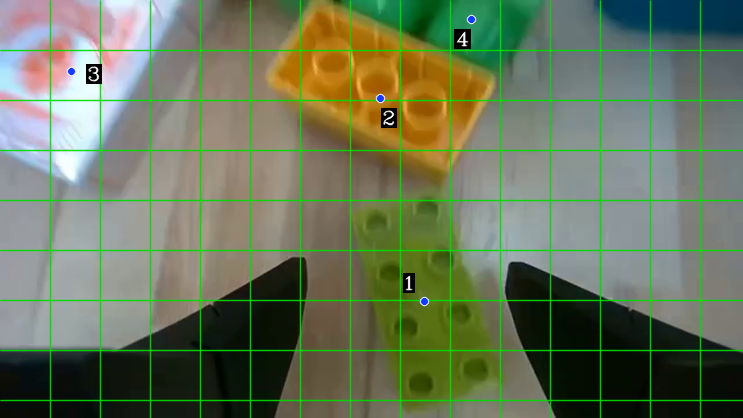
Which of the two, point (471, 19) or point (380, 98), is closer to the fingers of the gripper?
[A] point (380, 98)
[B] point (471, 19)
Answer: [A]
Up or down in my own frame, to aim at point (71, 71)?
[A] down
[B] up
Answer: [B]
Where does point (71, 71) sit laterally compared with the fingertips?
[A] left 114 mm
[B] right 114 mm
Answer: [A]
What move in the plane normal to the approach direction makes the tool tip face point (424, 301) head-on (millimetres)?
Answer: Right 5 mm, then down 10 mm
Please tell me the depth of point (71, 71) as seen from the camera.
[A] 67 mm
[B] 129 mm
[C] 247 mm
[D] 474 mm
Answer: [B]
